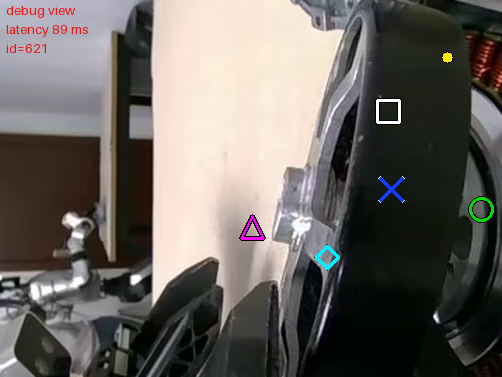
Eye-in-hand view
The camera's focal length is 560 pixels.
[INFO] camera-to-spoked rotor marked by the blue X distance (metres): 0.063
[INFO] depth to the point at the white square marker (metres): 0.065
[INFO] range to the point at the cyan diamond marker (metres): 0.073
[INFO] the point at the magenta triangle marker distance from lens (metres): 0.352
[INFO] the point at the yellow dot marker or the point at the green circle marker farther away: point at the green circle marker
